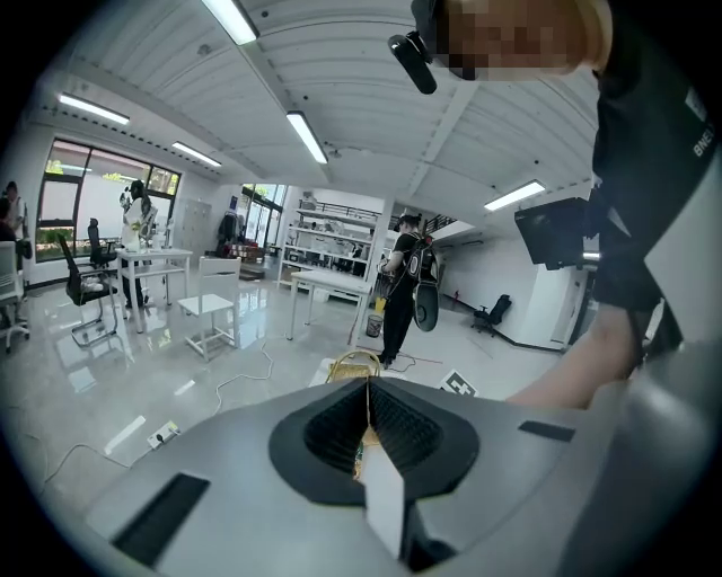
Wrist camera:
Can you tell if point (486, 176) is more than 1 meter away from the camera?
yes
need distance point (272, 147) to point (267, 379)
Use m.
about 3.78 meters
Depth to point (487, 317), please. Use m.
about 3.77 meters
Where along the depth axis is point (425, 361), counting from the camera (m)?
about 2.03 meters
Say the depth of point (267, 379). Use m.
about 1.14 meters
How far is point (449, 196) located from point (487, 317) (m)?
about 3.08 meters
